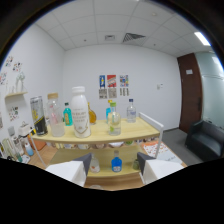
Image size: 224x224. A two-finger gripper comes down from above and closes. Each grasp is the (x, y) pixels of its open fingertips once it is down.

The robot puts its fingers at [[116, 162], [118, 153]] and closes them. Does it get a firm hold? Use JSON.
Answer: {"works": true}

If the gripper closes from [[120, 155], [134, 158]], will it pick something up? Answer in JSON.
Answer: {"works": false, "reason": "finger_hits_object"}

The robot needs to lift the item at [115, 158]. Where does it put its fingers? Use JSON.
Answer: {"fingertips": [[111, 158], [121, 157]]}

